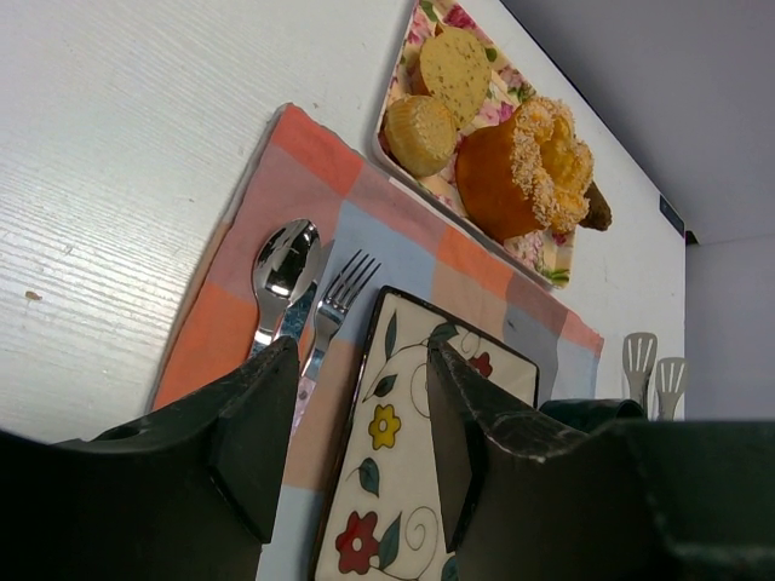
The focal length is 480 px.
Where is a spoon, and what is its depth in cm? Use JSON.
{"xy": [288, 257], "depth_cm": 30.7}
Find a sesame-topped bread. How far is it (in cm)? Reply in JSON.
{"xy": [453, 72], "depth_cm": 43.1}
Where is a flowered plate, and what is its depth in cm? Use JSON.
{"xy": [380, 533], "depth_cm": 33.9}
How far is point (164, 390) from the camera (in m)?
0.264
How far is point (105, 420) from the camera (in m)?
0.251
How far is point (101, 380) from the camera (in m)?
0.252
